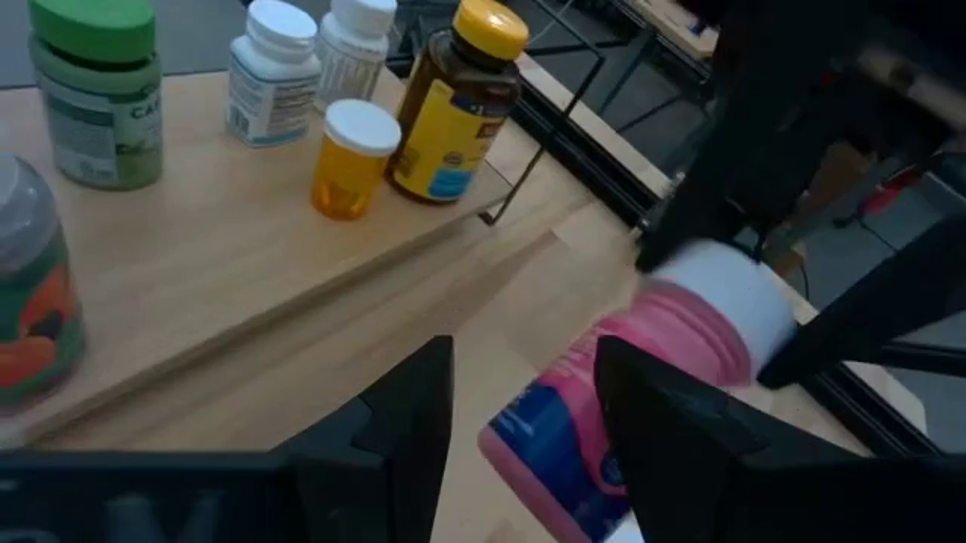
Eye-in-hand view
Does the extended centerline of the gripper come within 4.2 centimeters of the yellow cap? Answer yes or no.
No.
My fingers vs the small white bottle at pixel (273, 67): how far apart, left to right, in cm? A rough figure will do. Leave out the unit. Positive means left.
14
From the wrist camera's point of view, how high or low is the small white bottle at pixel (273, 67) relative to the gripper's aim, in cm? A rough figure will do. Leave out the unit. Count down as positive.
-7
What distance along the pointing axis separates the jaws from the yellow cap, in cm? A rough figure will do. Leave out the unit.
22
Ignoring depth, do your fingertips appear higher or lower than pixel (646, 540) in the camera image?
Higher.
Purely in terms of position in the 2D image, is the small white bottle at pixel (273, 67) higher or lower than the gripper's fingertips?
Higher.
